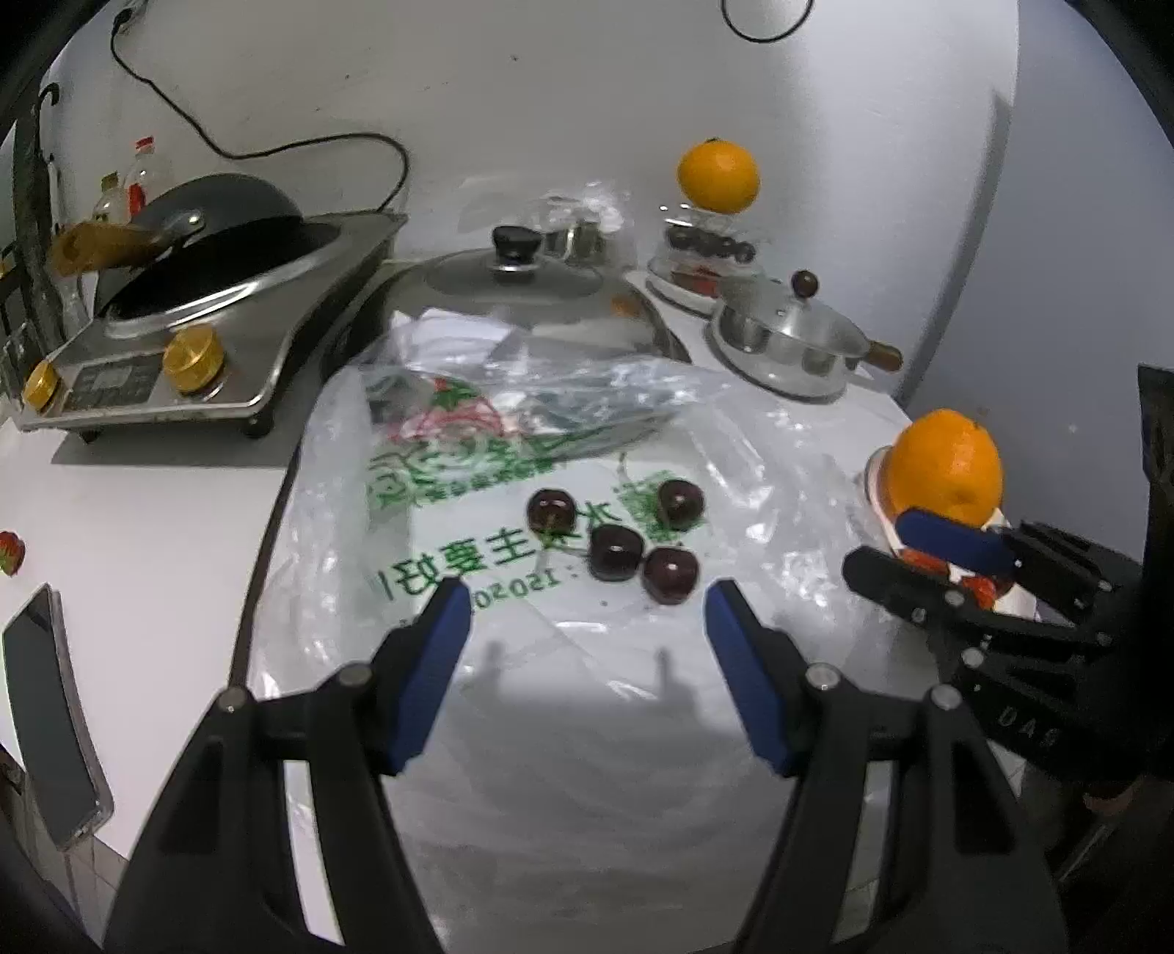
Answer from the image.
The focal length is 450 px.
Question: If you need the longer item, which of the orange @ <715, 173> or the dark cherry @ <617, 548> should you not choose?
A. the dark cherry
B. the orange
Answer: A

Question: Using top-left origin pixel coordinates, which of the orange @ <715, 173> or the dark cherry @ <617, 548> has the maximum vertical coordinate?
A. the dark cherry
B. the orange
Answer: A

